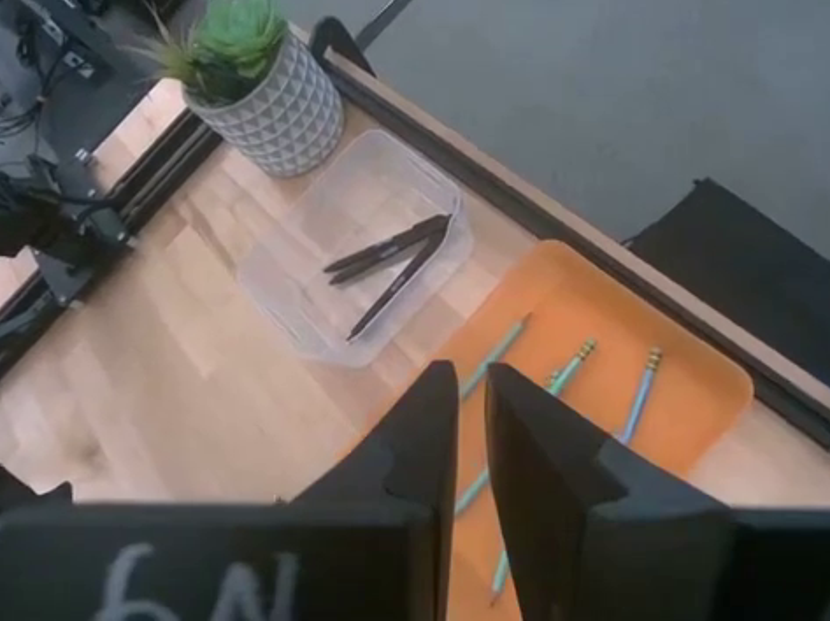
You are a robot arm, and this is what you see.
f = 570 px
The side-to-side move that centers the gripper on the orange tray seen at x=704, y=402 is 20 centimetres to the right.
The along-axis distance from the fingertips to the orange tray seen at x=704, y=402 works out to 27 centimetres.
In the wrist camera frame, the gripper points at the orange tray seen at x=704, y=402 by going down.
